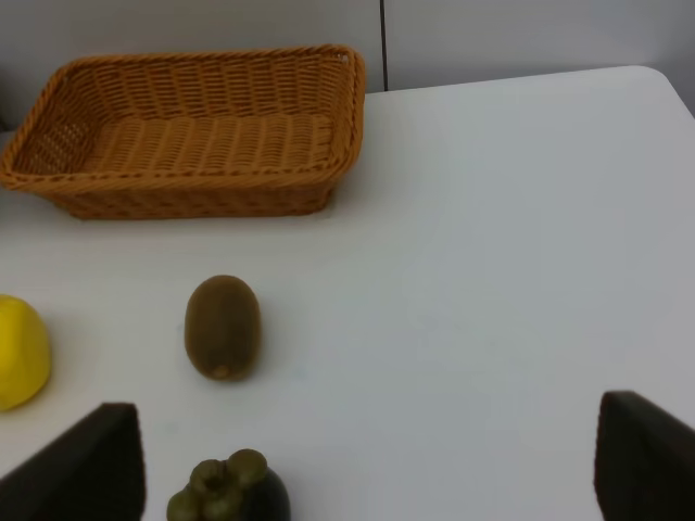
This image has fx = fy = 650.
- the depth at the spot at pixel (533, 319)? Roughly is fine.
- Around 18 inches.
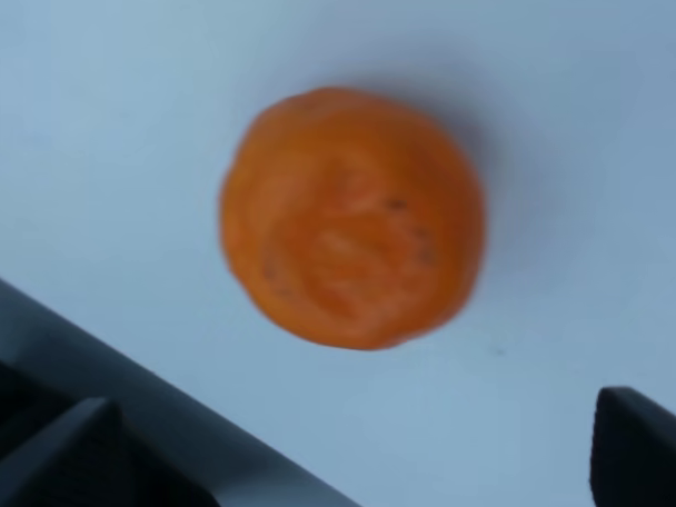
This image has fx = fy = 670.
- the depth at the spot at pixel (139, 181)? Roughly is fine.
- Around 9 inches.
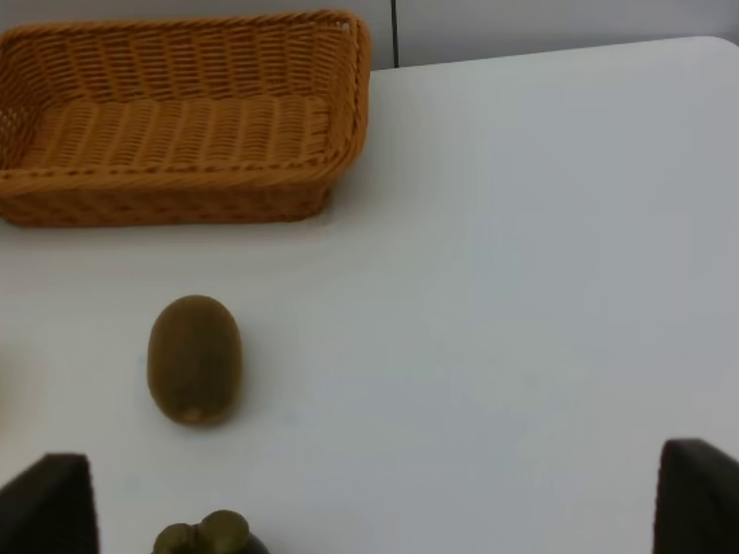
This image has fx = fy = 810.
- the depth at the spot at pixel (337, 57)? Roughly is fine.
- Around 24 inches.
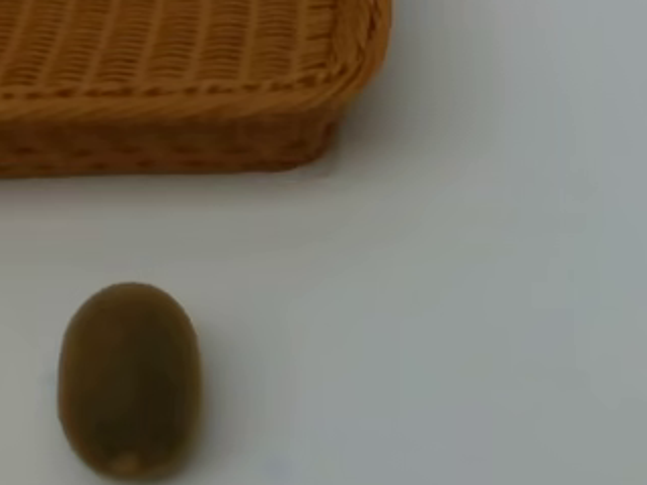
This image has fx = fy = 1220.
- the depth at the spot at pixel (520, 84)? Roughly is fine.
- Around 23 inches.
